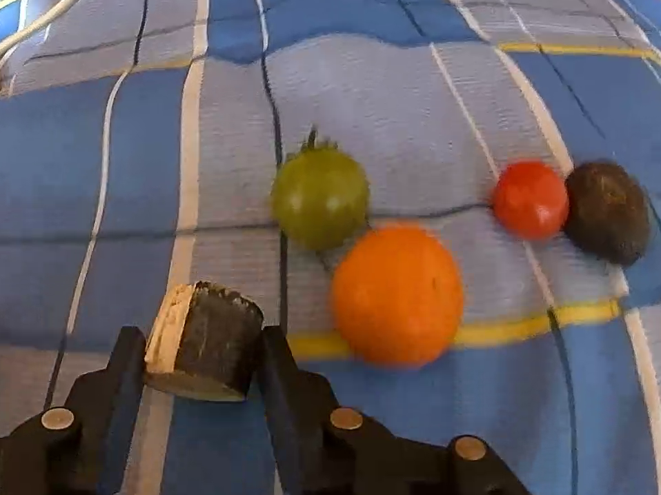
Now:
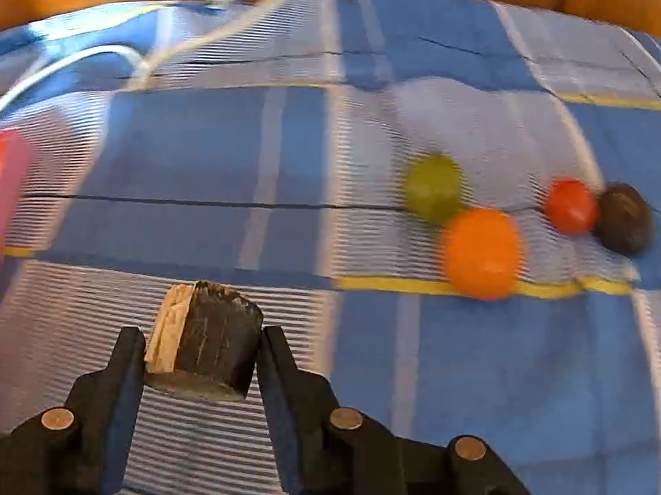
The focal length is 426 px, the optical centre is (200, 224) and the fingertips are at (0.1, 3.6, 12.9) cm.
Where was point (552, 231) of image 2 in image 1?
[506, 238]
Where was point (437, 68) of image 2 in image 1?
[339, 24]
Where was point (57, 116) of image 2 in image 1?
out of view
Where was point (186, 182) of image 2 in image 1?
[17, 213]
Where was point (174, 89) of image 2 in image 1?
[16, 93]
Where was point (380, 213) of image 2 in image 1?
[255, 234]
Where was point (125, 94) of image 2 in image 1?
out of view
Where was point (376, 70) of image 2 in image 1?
[256, 37]
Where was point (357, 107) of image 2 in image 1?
[229, 88]
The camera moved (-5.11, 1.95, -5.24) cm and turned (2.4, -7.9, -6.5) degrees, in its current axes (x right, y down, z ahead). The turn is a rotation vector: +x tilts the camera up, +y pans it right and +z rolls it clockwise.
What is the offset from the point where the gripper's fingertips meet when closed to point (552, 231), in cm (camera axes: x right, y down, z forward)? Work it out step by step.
In image 1: (506, 238)
Lens distortion: too large to triangulate
Depth by eye ~ 16.1 cm
Right of the camera ~ 17.9 cm
Down from the camera ~ 0.3 cm
Offset = (right, down, depth) - fingertips = (17.9, 0.3, 16.1) - (0.1, 3.6, 12.9) = (17.8, -3.3, 3.2) cm
If I closed now, would that point be between the fingertips? no
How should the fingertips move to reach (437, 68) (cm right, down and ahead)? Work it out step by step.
In image 1: (339, 24)
Lens distortion: too large to triangulate
Depth by eye ~ 24.9 cm
Right of the camera ~ 16.6 cm
Down from the camera ~ -10.9 cm
Offset = (right, down, depth) - fingertips = (16.6, -10.9, 24.9) - (0.1, 3.6, 12.9) = (16.5, -14.5, 12.0) cm
If I closed now, would that point be between the fingertips? no
